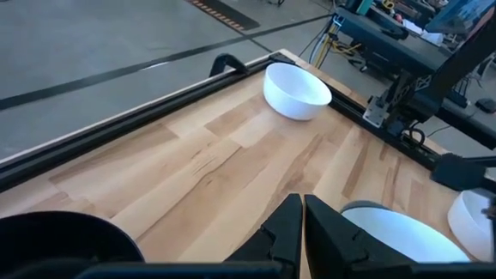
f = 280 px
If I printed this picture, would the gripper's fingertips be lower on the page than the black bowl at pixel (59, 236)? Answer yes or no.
no
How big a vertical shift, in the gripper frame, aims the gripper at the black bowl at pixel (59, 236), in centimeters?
down: 9.8 cm
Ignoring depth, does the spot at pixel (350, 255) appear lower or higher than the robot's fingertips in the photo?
lower
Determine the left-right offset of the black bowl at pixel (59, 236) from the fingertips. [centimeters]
left: 20.8 cm
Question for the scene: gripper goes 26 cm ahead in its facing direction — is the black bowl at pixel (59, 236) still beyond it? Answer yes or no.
no
